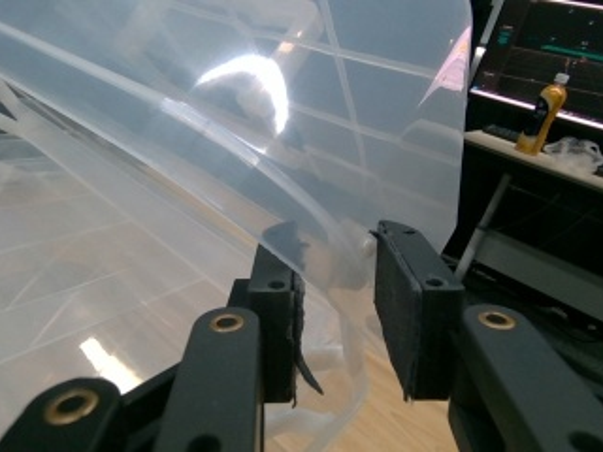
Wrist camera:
From point (477, 59) to the yellow bottle at (545, 113) it is 0.46 m.
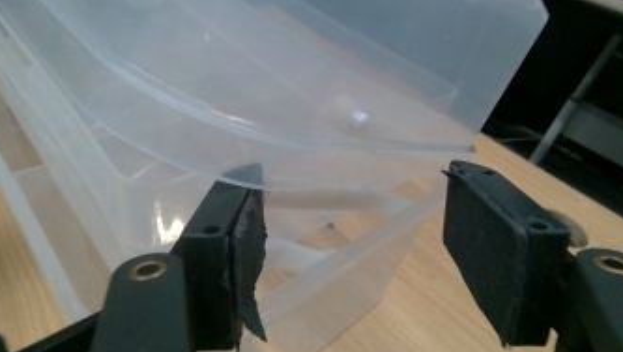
From the light wooden table at (414, 332) to point (19, 281) it is 0.23 m.
